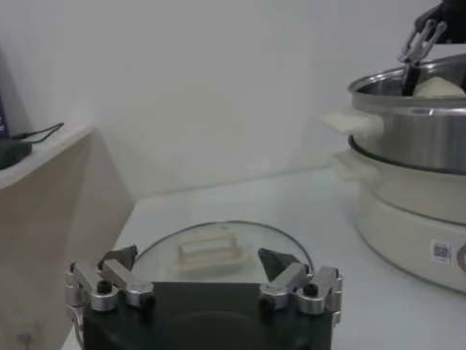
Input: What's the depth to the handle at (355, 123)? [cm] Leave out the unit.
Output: 35.3
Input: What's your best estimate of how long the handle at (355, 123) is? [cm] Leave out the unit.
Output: 7.3
